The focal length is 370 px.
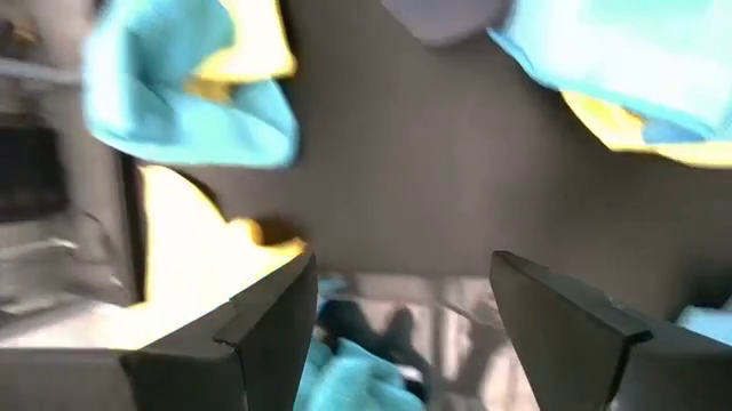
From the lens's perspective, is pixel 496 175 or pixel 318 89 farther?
pixel 318 89

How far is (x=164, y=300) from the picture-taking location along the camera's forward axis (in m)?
0.449

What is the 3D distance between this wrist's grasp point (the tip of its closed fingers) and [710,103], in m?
0.153

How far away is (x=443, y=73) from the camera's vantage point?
290 mm

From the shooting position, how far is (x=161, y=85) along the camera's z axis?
12.15 inches

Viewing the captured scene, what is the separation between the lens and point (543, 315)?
0.079 m

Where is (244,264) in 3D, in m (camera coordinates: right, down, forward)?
(-0.131, 0.057, 0.387)

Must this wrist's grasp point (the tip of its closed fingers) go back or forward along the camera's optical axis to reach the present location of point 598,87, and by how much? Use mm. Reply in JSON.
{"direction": "forward", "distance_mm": 55}

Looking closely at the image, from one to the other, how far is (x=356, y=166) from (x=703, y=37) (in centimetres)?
23.9

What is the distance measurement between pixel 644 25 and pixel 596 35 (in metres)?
0.017

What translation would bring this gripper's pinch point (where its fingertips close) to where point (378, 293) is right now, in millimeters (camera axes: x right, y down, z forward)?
(-2, 58, 230)

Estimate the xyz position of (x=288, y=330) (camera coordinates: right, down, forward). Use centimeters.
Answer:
(-1.8, 2.7, 8.2)

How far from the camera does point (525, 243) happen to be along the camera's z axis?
27.9cm

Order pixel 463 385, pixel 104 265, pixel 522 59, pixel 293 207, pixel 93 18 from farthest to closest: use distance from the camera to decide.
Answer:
pixel 104 265
pixel 93 18
pixel 293 207
pixel 463 385
pixel 522 59

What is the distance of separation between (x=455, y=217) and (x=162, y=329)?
0.384 meters

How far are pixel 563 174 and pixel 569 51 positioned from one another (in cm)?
11.6

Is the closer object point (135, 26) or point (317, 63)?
point (135, 26)

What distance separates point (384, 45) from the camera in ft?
1.012

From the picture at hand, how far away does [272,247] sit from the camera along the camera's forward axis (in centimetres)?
39.0

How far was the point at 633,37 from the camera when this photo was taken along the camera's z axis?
0.512 feet

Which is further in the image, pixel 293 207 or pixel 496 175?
pixel 293 207

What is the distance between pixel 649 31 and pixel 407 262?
0.225m

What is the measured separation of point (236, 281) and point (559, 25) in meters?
0.361

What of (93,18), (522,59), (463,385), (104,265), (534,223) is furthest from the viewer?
(104,265)

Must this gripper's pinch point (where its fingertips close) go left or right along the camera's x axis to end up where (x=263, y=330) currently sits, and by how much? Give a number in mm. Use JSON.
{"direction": "left", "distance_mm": 30}

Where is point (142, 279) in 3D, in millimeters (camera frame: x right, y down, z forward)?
(-296, 91, 480)

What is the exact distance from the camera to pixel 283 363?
0.080 meters
